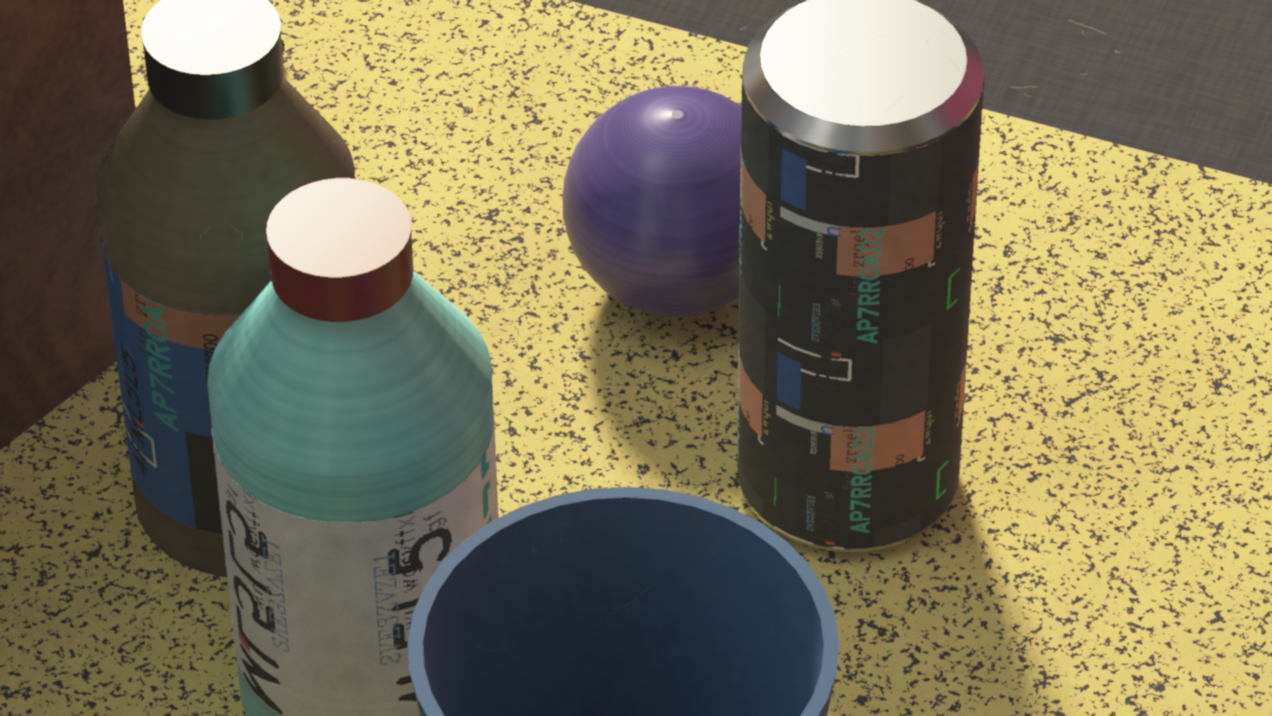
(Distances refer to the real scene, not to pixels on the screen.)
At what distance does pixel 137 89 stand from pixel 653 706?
0.300 metres

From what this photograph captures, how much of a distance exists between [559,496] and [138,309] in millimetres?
133

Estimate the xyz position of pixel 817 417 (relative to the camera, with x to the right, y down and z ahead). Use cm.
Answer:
(4.1, 1.3, 102.0)

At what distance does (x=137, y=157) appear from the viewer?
983mm

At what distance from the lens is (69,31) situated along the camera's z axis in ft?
3.366

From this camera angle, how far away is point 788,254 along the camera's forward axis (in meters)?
0.990

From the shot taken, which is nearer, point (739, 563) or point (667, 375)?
point (739, 563)

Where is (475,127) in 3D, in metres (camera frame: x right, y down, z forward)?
(-0.042, -0.060, 1.163)

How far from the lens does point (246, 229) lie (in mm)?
979

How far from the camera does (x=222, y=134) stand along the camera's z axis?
3.190 ft

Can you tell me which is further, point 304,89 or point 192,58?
point 304,89

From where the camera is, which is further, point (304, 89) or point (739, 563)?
point (304, 89)

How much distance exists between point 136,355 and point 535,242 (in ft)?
0.496

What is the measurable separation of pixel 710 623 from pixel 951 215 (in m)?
0.117

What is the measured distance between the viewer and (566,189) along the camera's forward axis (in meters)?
1.093

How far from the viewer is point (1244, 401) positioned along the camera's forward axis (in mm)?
1090

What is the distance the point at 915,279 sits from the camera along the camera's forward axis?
0.992m
